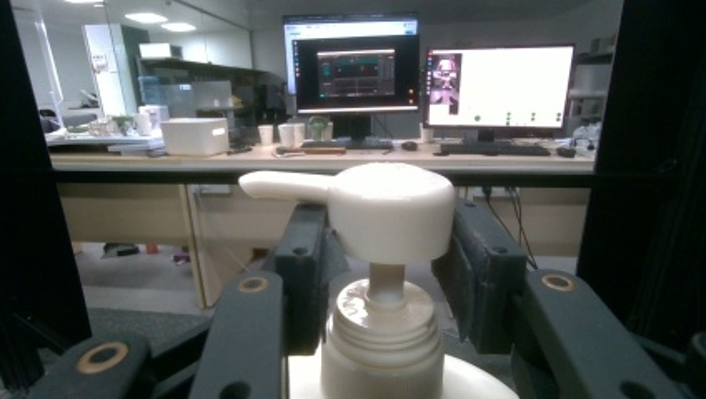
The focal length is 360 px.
Find a desk and give the pixel. <318, 158>
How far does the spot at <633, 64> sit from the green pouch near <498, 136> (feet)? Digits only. Not in this picture.
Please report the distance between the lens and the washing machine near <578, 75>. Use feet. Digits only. Not visible.
